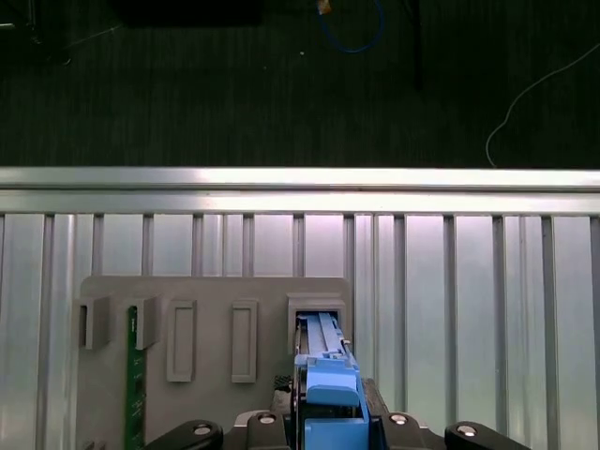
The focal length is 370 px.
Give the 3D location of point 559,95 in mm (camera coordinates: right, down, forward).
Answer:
(796, -414, 1128)

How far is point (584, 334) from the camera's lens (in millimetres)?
291

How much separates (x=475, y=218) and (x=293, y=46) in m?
1.007

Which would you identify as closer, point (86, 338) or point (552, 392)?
point (86, 338)

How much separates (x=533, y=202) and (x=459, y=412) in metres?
0.177

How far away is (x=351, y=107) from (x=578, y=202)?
2.937 feet

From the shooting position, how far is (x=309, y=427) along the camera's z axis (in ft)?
0.375

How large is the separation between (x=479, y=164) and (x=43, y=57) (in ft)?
4.477

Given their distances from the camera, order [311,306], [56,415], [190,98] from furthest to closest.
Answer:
[190,98], [56,415], [311,306]

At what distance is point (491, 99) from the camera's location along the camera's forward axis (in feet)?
3.685

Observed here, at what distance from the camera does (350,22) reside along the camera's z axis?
113.0 cm

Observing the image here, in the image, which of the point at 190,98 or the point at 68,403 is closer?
the point at 68,403

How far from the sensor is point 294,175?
0.963 ft

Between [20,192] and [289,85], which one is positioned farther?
[289,85]

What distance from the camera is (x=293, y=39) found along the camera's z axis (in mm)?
1125

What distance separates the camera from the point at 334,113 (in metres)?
1.116

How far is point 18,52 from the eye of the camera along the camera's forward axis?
44.01 inches

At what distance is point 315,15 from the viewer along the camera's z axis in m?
1.130

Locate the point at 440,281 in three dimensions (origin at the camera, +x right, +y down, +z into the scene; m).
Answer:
(0.110, 0.041, 0.292)

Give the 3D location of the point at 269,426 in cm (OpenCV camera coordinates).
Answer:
(-0.9, 5.5, 10.4)

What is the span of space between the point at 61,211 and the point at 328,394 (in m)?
0.269

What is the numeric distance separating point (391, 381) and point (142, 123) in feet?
3.560

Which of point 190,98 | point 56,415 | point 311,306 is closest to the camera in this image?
point 311,306
